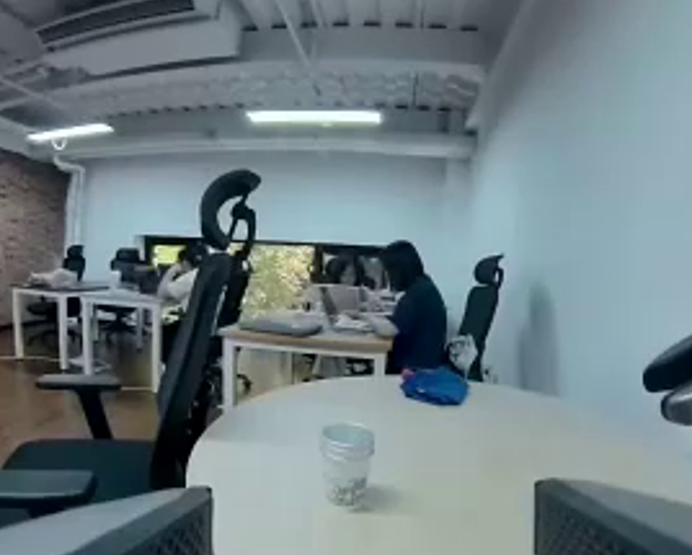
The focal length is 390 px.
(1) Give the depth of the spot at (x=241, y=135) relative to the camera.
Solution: 4.20m
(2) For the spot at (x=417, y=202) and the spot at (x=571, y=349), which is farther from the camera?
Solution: the spot at (x=417, y=202)
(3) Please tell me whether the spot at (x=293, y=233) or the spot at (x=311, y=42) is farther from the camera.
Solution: the spot at (x=293, y=233)
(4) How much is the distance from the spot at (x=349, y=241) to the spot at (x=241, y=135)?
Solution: 1.72m
